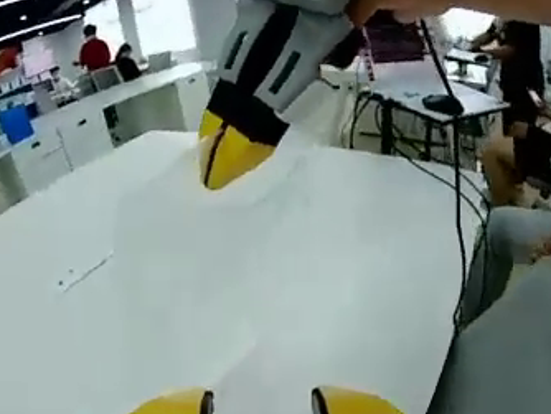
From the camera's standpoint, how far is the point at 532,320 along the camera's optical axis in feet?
0.842

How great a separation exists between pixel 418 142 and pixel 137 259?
7.565 ft

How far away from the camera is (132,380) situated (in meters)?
0.362

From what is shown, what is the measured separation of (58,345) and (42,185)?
219.0cm

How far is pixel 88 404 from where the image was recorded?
32.7cm

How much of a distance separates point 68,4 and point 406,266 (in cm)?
716.9

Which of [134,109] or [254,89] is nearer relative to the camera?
[254,89]

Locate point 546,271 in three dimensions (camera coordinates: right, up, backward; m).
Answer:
(0.274, -0.058, -0.269)

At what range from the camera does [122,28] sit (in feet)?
17.550

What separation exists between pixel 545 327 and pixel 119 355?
48.9 centimetres

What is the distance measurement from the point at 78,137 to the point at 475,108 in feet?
8.248

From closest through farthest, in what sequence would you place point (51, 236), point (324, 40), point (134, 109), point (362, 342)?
point (324, 40)
point (362, 342)
point (51, 236)
point (134, 109)

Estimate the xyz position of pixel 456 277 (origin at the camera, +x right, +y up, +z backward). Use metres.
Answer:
(0.266, -0.100, -0.457)

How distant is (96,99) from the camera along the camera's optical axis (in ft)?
9.273

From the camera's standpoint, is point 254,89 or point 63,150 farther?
point 63,150

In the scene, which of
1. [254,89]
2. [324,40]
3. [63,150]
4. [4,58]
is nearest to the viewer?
[324,40]

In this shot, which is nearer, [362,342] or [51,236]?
[362,342]

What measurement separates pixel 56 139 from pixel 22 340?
2203 millimetres

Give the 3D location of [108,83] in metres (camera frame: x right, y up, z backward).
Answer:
(-1.913, 1.466, -3.546)

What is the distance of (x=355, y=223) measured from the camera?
1.996 feet

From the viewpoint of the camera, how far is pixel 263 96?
194 mm

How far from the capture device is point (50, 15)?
499.8cm

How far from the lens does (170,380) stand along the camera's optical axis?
1.189 ft
